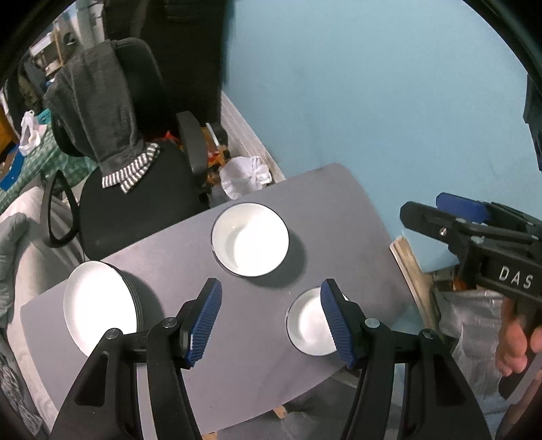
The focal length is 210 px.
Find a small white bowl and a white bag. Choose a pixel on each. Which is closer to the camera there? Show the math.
Small white bowl: pixel (308, 325), depth: about 31.8 cm
White bag: pixel (244, 176), depth: about 77.7 cm
Comparison: 31.8 < 77.7
Closer to the camera: small white bowl
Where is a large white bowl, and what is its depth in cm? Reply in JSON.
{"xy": [250, 240], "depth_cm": 35.0}
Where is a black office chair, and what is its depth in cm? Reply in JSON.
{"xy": [135, 189], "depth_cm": 57.5}
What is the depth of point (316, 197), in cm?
41.3
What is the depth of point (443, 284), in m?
0.338
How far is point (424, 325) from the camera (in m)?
0.343
